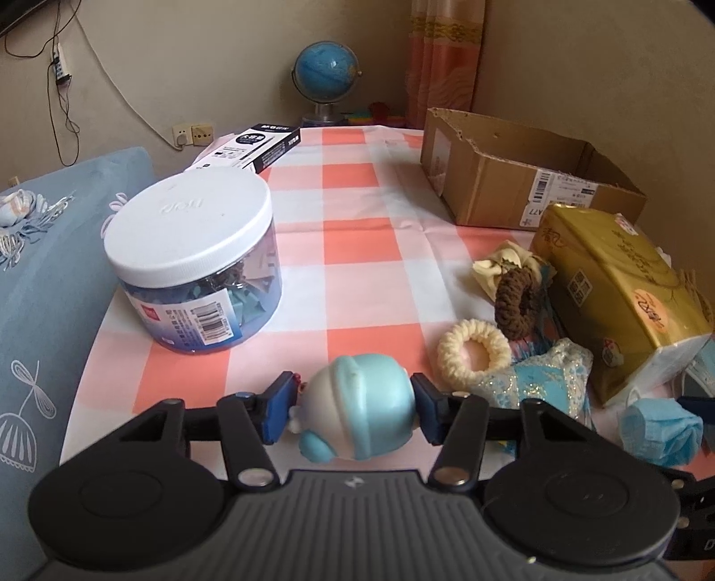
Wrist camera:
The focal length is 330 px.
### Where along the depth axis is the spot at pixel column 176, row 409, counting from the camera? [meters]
0.084

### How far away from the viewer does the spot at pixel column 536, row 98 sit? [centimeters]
50.1

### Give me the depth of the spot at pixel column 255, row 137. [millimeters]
354

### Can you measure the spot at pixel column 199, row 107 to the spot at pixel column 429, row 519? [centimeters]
137.2

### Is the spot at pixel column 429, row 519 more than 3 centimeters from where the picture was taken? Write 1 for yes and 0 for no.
1

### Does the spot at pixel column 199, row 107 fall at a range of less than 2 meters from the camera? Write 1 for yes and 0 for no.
1

